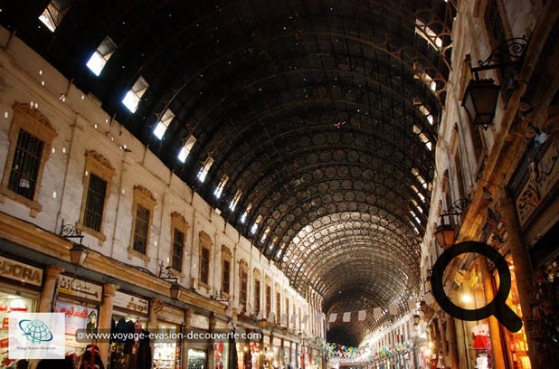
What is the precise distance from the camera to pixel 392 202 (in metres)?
34.5

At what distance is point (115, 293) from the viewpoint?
15219 millimetres

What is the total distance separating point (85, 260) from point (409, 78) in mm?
14366

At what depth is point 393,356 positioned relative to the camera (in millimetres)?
64875

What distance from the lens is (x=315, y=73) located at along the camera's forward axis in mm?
22609

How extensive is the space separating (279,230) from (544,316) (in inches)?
1219

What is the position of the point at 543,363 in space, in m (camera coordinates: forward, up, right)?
(7.01, -2.75, 4.06)

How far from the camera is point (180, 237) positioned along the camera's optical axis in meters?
21.2

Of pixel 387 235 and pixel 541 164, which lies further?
pixel 387 235

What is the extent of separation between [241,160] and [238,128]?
123 inches

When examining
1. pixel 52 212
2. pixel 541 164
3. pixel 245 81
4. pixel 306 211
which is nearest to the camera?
pixel 541 164

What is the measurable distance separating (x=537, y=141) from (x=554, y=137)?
751 mm

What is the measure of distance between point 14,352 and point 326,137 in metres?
21.4

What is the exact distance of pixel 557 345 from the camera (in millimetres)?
6762

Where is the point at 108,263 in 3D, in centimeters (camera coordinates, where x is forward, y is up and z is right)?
(1462, -254, -550)

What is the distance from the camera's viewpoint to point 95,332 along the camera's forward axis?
1407cm

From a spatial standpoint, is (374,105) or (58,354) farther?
(374,105)

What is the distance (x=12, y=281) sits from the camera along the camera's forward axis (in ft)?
36.7

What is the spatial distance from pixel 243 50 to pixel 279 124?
26.3 feet

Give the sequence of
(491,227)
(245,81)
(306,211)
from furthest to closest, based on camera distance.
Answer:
(306,211), (245,81), (491,227)

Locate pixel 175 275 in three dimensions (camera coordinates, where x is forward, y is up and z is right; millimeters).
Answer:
(19891, -3971, -4524)

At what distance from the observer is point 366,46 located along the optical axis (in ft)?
64.0

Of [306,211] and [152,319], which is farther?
[306,211]
